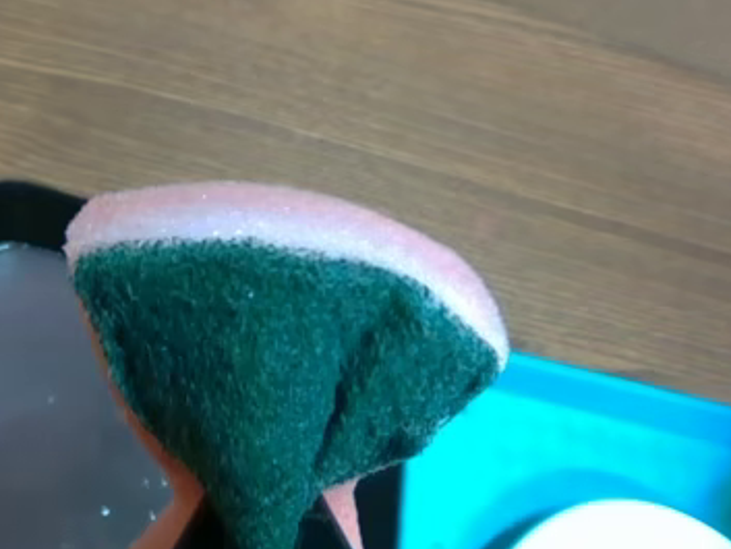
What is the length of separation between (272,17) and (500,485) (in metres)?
0.281

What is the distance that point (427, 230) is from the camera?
0.364 meters

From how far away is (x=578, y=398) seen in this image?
1.134ft

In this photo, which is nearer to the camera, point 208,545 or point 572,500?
point 208,545

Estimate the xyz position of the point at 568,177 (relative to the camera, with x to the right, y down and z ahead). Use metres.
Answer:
(0.119, -0.058, 0.427)

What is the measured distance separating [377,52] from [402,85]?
0.027 m

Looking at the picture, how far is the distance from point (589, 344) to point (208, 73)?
0.247 metres

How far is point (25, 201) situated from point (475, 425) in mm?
218

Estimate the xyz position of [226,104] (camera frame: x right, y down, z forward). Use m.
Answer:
(-0.073, -0.089, 0.347)

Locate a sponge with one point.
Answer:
(278, 376)

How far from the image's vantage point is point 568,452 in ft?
1.097

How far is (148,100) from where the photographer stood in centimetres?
32.8

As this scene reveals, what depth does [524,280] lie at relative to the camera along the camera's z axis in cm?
37.5

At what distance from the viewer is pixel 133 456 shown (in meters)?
0.249

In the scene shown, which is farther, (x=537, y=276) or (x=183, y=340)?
(x=537, y=276)

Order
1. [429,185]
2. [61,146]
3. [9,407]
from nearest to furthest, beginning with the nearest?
[9,407], [61,146], [429,185]

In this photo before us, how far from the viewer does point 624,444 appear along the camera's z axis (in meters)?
0.349

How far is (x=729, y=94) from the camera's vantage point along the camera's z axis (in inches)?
21.23
